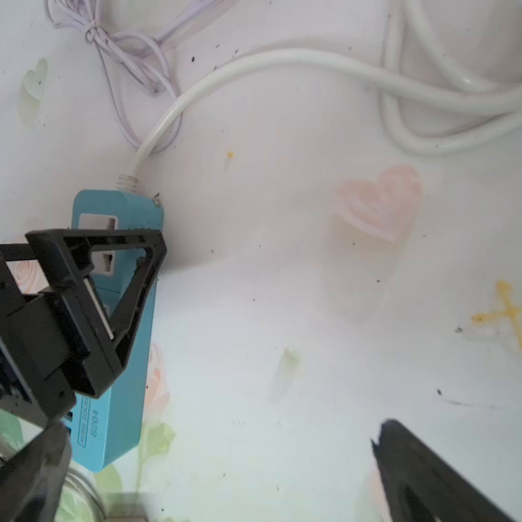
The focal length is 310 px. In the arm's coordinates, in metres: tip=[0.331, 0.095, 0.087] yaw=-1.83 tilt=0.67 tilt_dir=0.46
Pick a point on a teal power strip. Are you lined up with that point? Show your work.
Teal power strip: at (105, 420)
Where the gripper would land if it went straight down: (296, 361)
Error right in the image: about -0.104 m
Error up in the image: about -0.039 m
Image right, in the arm's axes = (cos(yaw), sin(yaw)) = (cos(-1.83), sin(-1.83)) = (-0.256, -0.967)
Image up, in the arm's axes = (-sin(yaw), cos(yaw)) = (0.967, -0.256)
Move = error right * image right + error up * image up = -0.104 * (-0.256, -0.967) + (-0.039) * (0.967, -0.256) = (-0.011, 0.111) m
Target = tip + move = (0.331, 0.095) + (-0.011, 0.111) = (0.320, 0.206) m
Length of the move = sqrt((-0.011)^2 + 0.111^2) = 0.112 m
Lined up (within 0.02 m)? 0.112 >= 0.02, so no
